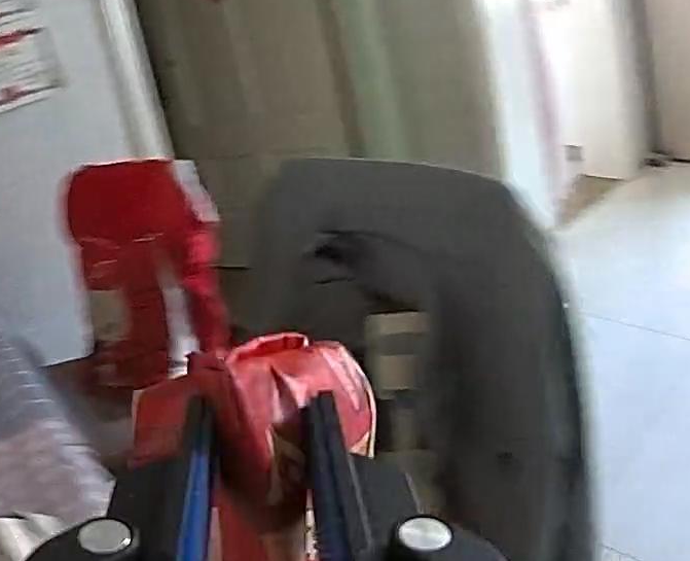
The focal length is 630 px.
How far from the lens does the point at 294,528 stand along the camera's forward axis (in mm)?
106

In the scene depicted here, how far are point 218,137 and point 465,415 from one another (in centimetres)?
220.0

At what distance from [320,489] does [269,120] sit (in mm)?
2457

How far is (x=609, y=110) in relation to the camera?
2.85 m

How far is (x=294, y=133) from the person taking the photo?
7.935 feet

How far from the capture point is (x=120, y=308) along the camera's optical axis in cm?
105.3

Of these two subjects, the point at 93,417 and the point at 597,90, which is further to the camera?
the point at 597,90

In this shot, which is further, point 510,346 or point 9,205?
point 9,205

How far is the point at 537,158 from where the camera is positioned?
2.17m

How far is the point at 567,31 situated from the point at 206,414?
3.10 meters

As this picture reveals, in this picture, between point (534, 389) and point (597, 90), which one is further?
point (597, 90)

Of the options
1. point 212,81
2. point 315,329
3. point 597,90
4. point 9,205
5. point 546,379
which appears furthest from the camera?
point 597,90

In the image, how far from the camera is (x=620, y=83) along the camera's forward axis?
274.6 cm

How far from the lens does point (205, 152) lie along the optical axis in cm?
267.4

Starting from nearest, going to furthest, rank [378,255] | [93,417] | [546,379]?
[546,379] < [378,255] < [93,417]

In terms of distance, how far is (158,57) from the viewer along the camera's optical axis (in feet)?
8.36

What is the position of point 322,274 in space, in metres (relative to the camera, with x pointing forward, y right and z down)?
(0.794, -0.028, -0.008)

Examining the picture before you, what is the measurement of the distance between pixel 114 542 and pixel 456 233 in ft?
1.89

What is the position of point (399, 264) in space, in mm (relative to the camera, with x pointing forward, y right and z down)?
(712, 61, -18)

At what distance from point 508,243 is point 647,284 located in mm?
1665

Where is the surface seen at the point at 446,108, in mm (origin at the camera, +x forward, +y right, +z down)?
(2086, 355, -576)

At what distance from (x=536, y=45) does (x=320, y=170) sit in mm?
1630

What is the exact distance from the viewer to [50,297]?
4.919ft
